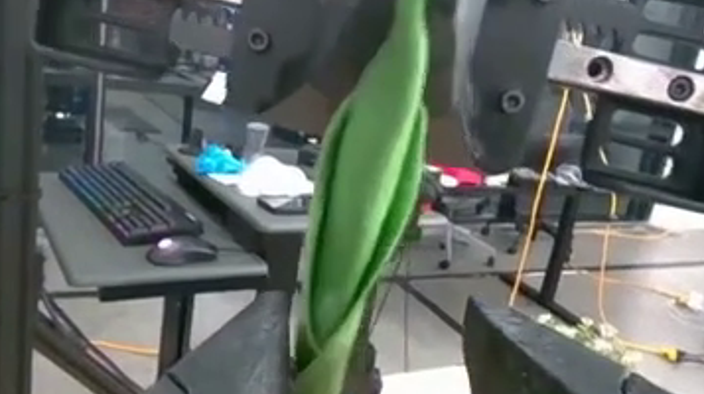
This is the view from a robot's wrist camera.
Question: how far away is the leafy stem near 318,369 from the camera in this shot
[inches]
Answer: 3.8 in

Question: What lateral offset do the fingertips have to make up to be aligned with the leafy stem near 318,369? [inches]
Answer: left 0.5 in

